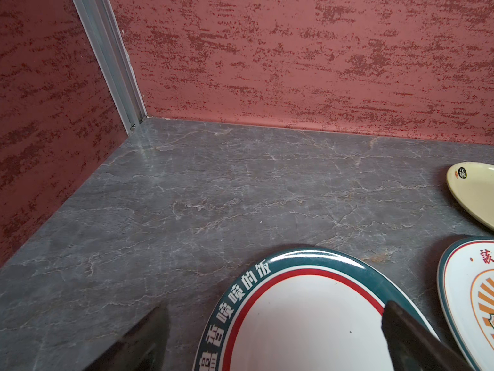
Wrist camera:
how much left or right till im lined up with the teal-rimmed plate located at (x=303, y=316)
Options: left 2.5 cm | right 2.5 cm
right 2.5 cm
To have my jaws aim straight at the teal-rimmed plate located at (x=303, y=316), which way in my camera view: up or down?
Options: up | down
down
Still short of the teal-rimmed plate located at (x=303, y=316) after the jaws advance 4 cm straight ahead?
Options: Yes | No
Yes
